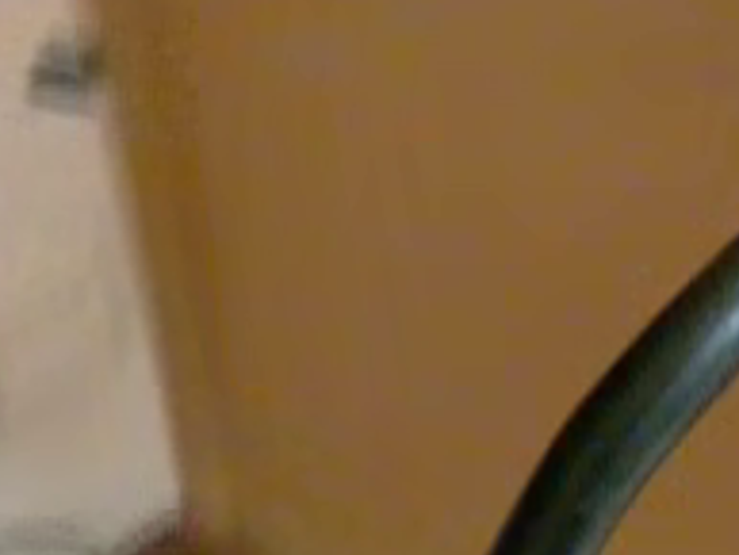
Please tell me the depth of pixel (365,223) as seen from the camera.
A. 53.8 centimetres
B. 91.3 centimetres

A

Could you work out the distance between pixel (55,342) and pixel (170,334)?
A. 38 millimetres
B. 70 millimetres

B

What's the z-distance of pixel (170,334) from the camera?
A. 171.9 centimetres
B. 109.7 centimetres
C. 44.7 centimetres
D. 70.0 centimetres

D

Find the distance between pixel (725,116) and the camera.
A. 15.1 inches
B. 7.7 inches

A

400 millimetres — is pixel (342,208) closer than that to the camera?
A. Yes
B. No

B

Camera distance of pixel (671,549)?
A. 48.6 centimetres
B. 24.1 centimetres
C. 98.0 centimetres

A

